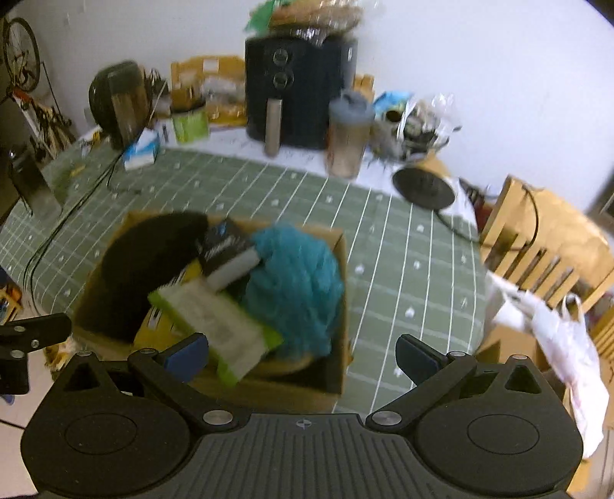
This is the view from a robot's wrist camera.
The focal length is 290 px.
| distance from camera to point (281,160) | 62.3cm |
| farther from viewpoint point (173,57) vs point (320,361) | point (173,57) |
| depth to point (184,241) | 26.1cm |
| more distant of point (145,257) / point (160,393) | point (145,257) |
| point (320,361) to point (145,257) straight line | 17.6cm |
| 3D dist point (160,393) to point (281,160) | 62.0cm |
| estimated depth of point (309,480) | 3.9cm |
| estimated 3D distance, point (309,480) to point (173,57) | 132.1cm |
